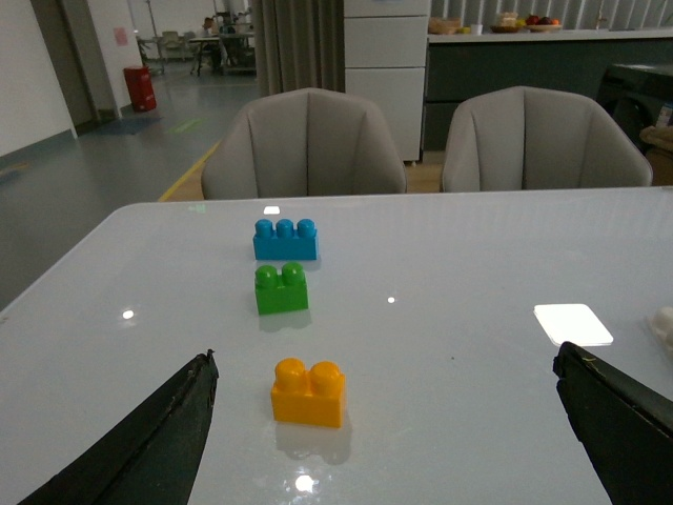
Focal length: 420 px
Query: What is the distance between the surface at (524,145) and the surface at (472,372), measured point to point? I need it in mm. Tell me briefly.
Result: Best guess: 781 mm.
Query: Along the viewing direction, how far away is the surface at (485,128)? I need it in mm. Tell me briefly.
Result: The camera is 1007 mm from the surface at (485,128).
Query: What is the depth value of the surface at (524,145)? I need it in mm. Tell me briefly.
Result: Looks like 1029 mm.
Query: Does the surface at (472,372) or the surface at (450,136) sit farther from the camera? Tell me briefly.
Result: I think the surface at (450,136).
